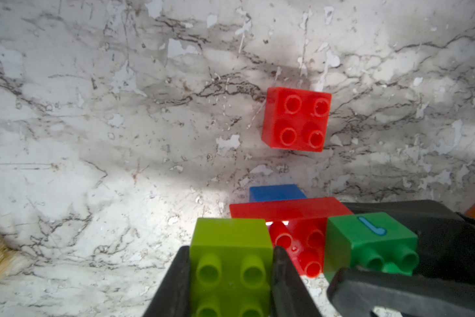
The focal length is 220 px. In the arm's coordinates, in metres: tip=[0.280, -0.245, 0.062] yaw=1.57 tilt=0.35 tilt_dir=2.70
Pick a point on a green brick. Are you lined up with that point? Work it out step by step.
Green brick: at (371, 242)
Where the gripper would land: (227, 255)
Gap right in the image ~ 0.059 m
Gap up in the image ~ 0.007 m
Image right, in the arm's axes = (cos(yaw), sin(yaw)) = (cos(1.57), sin(1.57)) = (0.001, 1.000)
Image up, in the arm's axes = (-sin(yaw), cos(yaw)) = (-1.000, 0.001)
Move = gap right * image right + gap up * image up = 0.059 * (0.001, 1.000) + 0.007 * (-1.000, 0.001) = (-0.007, 0.059) m
Target = tip + move = (0.280, -0.245) + (-0.007, 0.059) = (0.273, -0.186) m
Length of the move = sqrt((-0.007)**2 + 0.059**2) = 0.059 m
Lined up (within 0.02 m)? 0.059 >= 0.02, so no
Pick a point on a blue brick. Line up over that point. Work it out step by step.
Blue brick: at (286, 191)
Where the gripper would land: (227, 255)
Gap right in the image ~ 0.044 m
Gap up in the image ~ 0.007 m
Image right, in the arm's axes = (cos(yaw), sin(yaw)) = (cos(1.57), sin(1.57)) = (0.001, 1.000)
Image up, in the arm's axes = (-sin(yaw), cos(yaw)) = (-1.000, 0.001)
Move = gap right * image right + gap up * image up = 0.044 * (0.001, 1.000) + 0.007 * (-1.000, 0.001) = (-0.007, 0.044) m
Target = tip + move = (0.280, -0.245) + (-0.007, 0.044) = (0.273, -0.201) m
Length of the move = sqrt((-0.007)**2 + 0.044**2) = 0.045 m
Lined up before moving (within 0.02 m)? 0.045 >= 0.02, so no
